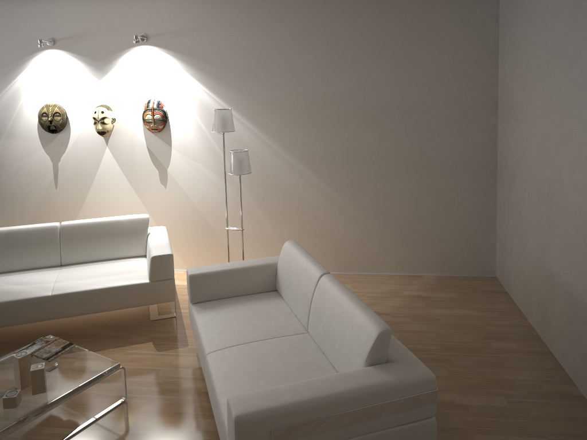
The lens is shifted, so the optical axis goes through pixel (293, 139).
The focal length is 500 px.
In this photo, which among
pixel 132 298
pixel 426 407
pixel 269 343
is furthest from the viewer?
pixel 132 298

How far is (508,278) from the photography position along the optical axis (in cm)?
437

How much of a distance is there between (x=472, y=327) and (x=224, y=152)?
2430mm

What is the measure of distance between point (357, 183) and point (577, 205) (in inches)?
84.3

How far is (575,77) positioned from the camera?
296 centimetres

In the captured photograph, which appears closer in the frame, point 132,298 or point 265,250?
point 132,298

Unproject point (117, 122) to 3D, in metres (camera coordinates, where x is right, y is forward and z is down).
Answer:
(-1.77, 5.06, -0.17)

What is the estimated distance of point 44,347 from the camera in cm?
305

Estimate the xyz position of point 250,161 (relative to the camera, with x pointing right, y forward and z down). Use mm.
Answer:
(-420, 4934, 218)

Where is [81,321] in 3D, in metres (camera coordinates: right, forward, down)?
(-1.72, 4.06, 1.47)

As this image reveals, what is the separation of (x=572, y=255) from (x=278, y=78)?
2.86 m

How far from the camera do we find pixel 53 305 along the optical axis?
3661 millimetres

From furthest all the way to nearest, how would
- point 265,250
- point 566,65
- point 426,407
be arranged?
point 265,250
point 566,65
point 426,407

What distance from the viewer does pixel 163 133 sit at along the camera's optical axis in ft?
16.5

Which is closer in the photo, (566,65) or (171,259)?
(566,65)

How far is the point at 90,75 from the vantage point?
16.6 feet

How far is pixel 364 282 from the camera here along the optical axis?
15.4 feet

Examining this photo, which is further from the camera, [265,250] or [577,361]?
[265,250]

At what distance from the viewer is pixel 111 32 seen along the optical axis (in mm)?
4975

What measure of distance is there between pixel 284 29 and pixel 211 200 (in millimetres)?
1829

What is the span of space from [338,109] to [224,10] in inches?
57.2

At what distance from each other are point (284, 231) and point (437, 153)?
166cm

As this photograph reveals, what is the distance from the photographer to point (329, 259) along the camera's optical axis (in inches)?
194
